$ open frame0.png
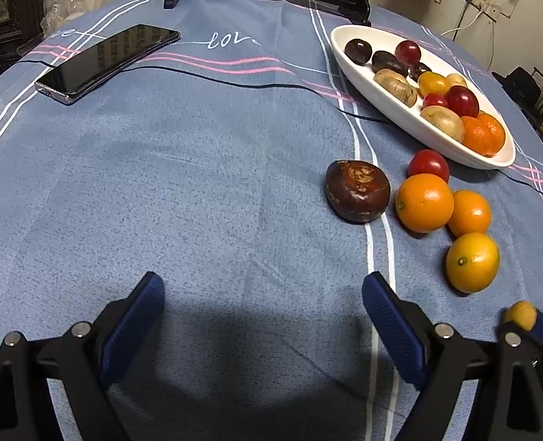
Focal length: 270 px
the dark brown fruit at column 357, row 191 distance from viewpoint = 6 inches
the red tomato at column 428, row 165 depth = 7 inches
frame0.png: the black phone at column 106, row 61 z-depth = 8 inches
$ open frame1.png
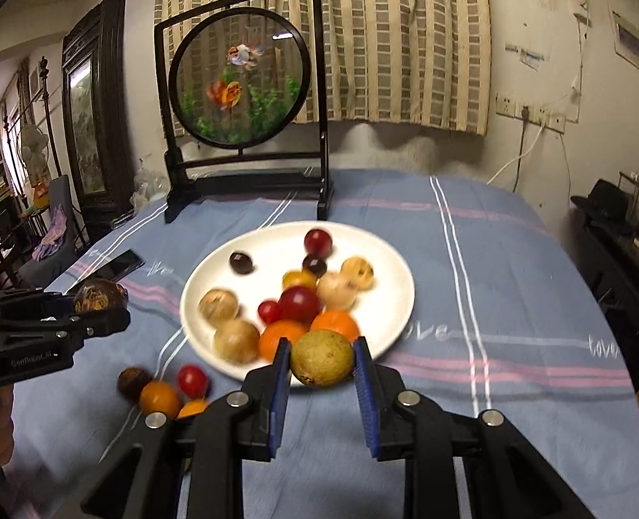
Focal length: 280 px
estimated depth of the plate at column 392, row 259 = 13 inches
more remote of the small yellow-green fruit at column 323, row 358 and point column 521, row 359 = point column 521, row 359
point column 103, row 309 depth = 6 inches
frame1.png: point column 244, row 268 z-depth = 14 inches
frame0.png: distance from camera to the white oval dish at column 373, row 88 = 7 inches
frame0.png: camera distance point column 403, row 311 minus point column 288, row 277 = -2 inches
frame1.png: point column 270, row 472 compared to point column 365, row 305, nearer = point column 270, row 472
